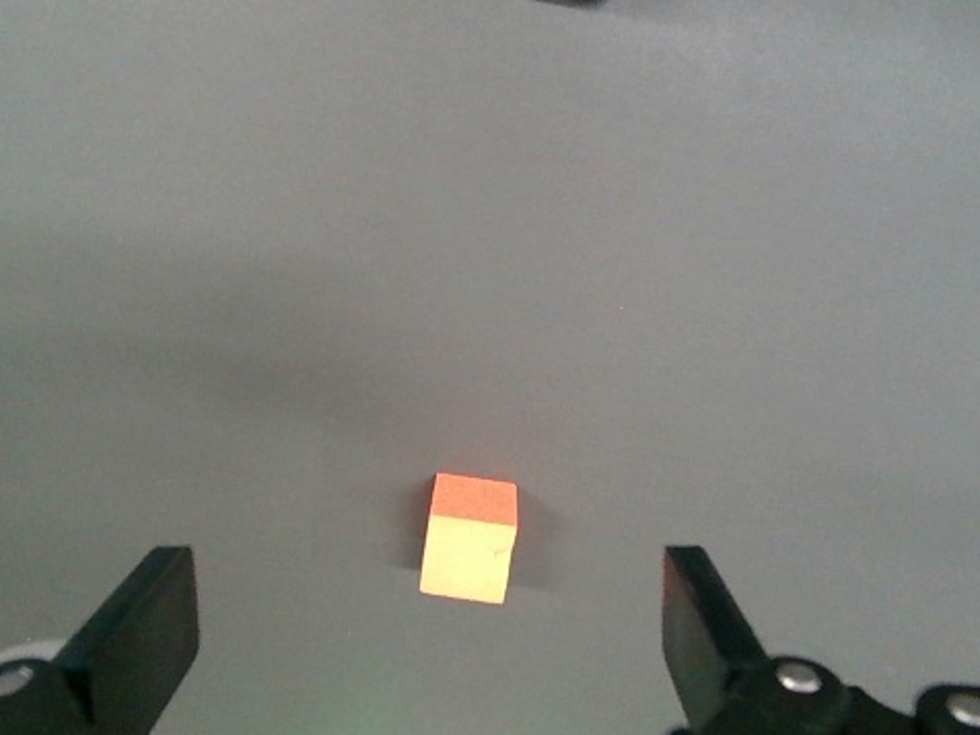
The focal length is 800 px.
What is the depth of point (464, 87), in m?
0.525
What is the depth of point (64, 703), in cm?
11.0
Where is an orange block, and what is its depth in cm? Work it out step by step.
Pixel: (472, 511)
Endpoints: (462, 597), (479, 479)
Size in pixels = sqrt((479 - 462)**2 + (597 - 479)**2) = 119 px
Physical size ~ 8.2 cm
Distance = focal length * physical size / size in pixels = 800 * 8.2 / 119 = 55.1 cm
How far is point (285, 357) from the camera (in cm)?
57.8
